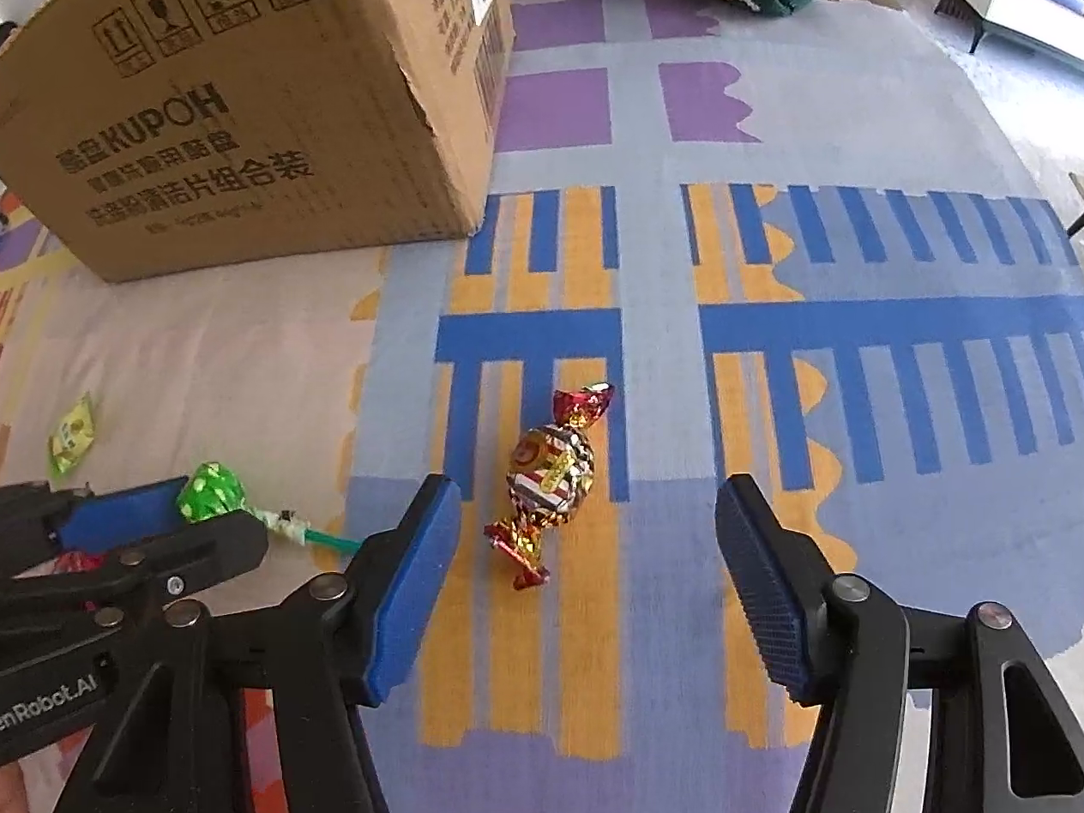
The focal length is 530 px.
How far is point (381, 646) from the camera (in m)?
0.066
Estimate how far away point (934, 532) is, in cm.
12.9
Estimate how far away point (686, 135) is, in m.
0.211
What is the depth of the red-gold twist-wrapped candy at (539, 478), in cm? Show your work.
True size ≈ 2.1 cm
Endpoints: (511, 468), (587, 495)
Apparent size = √((587 - 511)² + (495 - 468)²) = 81 px
Depth = focal length · true size / apparent size = 530 · 2.1 / 81 = 13.7 cm
